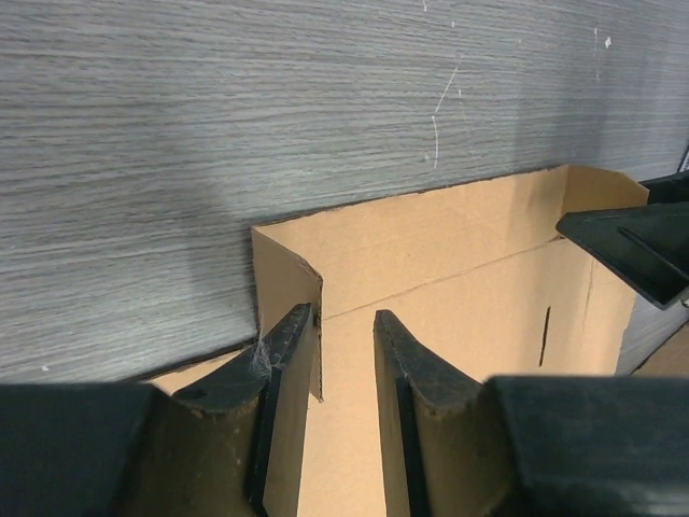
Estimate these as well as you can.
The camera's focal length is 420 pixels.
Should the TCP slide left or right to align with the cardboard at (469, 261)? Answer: Right, as far as I can tell.
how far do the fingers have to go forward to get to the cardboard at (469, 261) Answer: About 9.9 cm along the axis.
